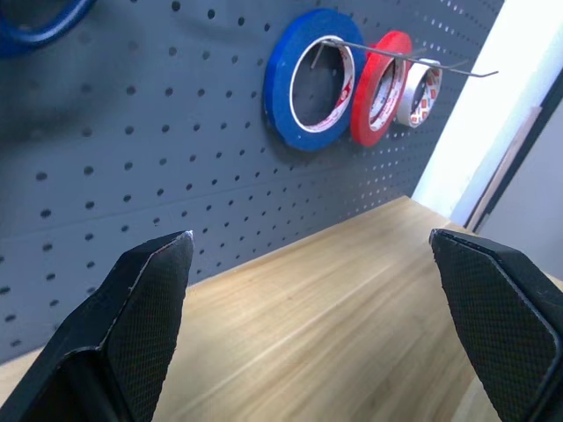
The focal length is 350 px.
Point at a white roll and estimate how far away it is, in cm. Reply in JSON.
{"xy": [411, 118], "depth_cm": 42.2}
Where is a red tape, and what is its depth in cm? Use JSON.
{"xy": [382, 101], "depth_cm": 37.2}
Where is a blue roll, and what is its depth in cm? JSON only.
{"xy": [318, 25], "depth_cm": 25.6}
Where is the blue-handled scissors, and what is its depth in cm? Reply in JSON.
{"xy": [36, 40], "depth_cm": 11.4}
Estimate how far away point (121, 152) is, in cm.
21.5
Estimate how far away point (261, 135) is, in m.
0.295
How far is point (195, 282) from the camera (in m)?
0.338
